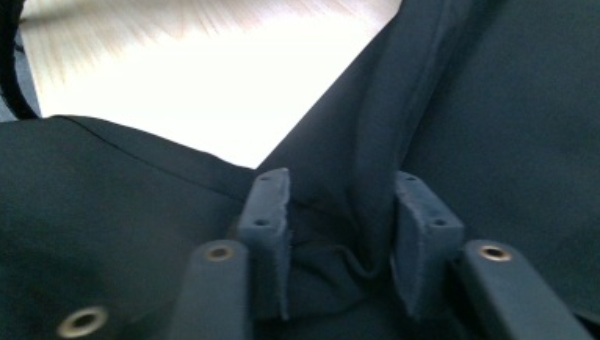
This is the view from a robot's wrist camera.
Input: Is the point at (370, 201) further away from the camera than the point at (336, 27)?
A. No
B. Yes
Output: A
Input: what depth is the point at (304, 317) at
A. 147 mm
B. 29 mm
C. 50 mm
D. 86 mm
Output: D
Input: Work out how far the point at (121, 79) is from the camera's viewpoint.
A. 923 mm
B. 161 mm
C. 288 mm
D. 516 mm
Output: B
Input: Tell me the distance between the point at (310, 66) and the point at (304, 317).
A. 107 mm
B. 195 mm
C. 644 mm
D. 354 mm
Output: A
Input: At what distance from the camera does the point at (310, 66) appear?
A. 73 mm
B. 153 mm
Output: B
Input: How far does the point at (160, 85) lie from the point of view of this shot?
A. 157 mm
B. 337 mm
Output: A
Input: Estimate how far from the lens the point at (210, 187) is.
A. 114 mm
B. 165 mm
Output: A
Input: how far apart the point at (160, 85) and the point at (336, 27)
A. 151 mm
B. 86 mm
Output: B
